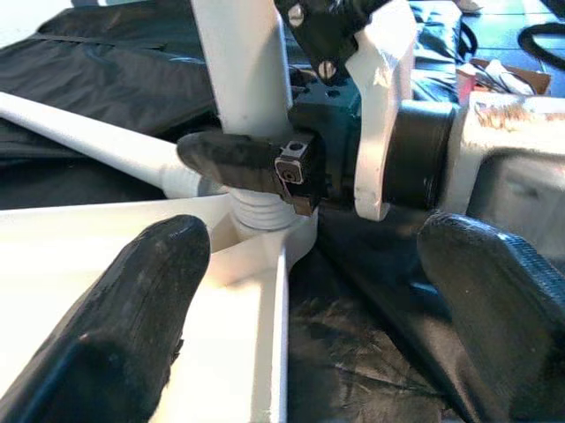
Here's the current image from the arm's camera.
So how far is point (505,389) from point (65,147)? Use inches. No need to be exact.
Just about 13 inches.
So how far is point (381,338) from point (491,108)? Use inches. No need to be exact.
Just about 4 inches.
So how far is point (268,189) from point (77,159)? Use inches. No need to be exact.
Just about 9 inches.
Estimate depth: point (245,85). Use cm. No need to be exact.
13 centimeters from the camera.
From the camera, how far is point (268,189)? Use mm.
142 millimeters from the camera.
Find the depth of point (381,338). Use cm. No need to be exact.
Roughly 17 centimeters.
